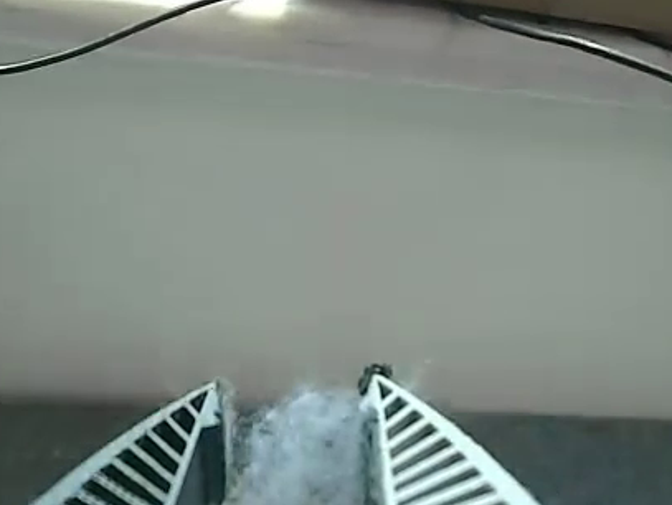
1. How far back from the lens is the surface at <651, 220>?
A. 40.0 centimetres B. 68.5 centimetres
A
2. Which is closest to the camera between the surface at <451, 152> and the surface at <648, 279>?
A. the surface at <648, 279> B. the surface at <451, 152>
B
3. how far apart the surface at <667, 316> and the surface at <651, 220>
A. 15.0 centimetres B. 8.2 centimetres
B
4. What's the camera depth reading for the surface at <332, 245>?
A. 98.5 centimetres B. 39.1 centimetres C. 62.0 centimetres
B
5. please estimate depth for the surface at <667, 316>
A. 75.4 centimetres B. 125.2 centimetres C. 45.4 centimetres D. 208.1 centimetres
C
